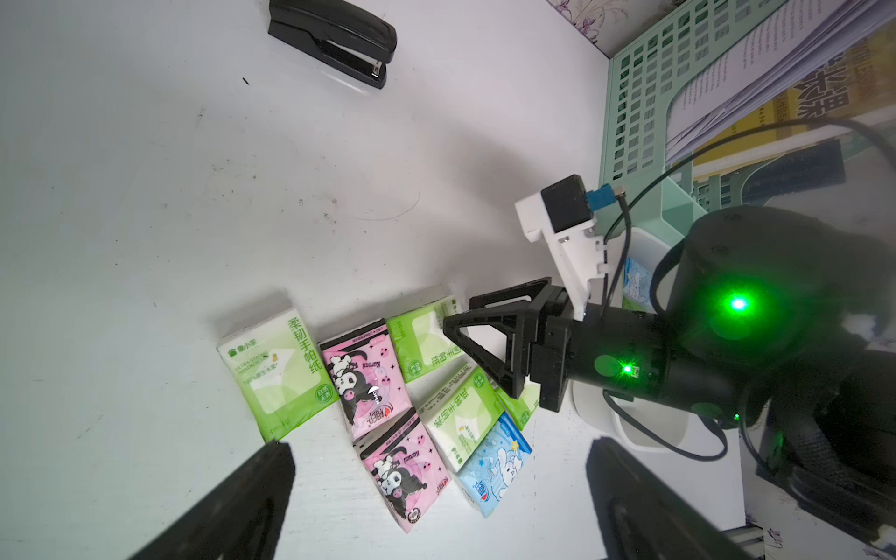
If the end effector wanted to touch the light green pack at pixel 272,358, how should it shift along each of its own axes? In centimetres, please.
left by 11.6cm / down by 5.6cm / forward by 10.6cm

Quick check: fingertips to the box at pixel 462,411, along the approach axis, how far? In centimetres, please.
13.8cm

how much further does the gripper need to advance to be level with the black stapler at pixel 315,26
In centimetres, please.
25.7cm

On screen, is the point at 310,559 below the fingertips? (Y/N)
Y

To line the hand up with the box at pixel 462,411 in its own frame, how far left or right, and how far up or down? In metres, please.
right by 0.018m / down by 0.140m

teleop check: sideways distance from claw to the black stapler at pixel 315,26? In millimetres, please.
left by 104mm

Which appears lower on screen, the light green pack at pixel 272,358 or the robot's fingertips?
the robot's fingertips

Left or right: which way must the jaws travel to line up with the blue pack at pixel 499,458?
right

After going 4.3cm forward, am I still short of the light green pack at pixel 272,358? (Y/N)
Y

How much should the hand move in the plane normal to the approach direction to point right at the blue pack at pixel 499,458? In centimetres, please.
right by 5.4cm / down by 18.8cm

